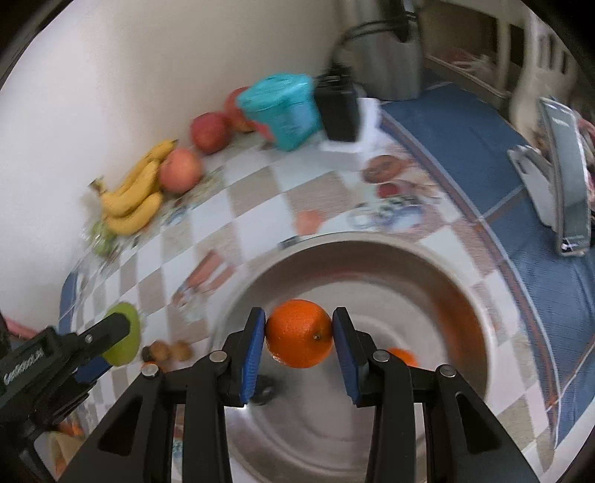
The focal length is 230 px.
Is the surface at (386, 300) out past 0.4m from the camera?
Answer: No
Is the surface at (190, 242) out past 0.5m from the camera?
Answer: No
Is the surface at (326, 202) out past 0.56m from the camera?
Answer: No
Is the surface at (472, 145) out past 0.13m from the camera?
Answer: Yes
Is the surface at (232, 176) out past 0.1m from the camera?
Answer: Yes
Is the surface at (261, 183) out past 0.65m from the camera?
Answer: No
